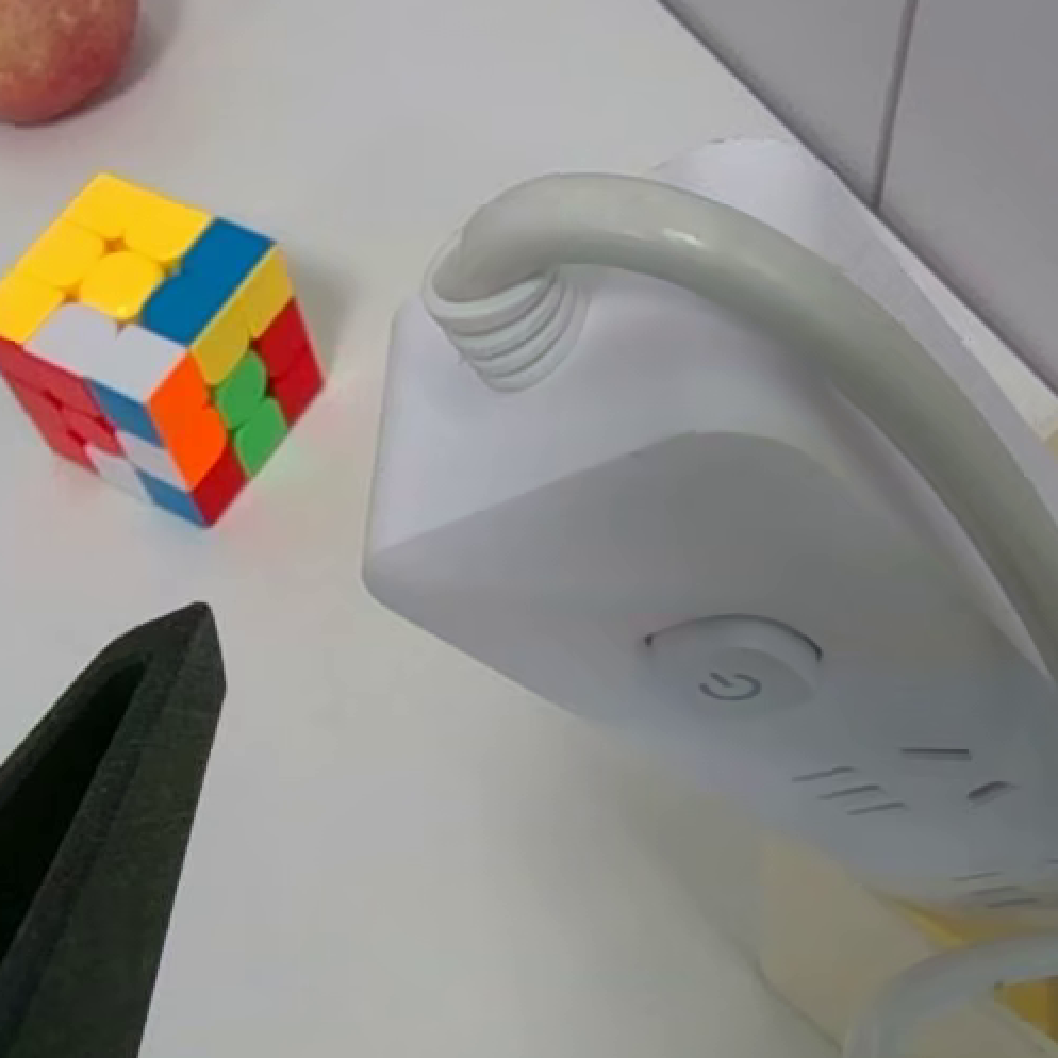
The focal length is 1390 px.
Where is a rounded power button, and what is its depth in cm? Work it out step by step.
Location: (735, 663)
Edge pixels: (648, 666), (818, 666)
Size in the image = 818 - 648 = 170 px
True size ≈ 1.7 cm
Depth = focal length · true size / size in the image = 1390 · 1.7 / 170 = 13.9 cm
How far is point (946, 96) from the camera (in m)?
0.351
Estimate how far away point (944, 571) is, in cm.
12.6
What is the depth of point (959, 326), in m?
0.383
